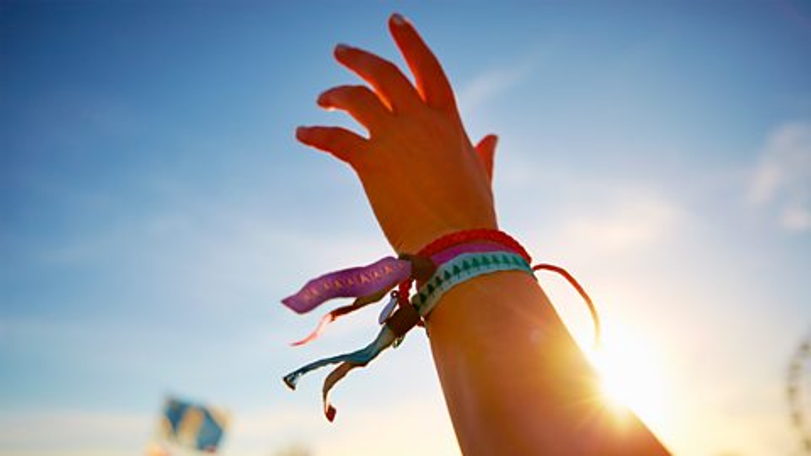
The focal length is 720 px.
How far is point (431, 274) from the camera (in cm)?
35.7
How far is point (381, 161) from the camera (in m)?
0.409
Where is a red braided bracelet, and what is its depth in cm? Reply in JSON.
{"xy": [460, 240], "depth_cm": 36.7}
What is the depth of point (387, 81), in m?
0.421
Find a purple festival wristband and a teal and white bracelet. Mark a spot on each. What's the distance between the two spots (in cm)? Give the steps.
Purple festival wristband: pixel (350, 284), depth ≈ 36.1 cm
Teal and white bracelet: pixel (465, 274), depth ≈ 34.7 cm
Gap across the image ≈ 5.7 cm
Depth gap = 36.1 - 34.7 = 1.4 cm
Distance = sqrt(gap across the image^2 + depth gap^2) = sqrt(5.7^2 + 1.4^2) = 5.9 cm
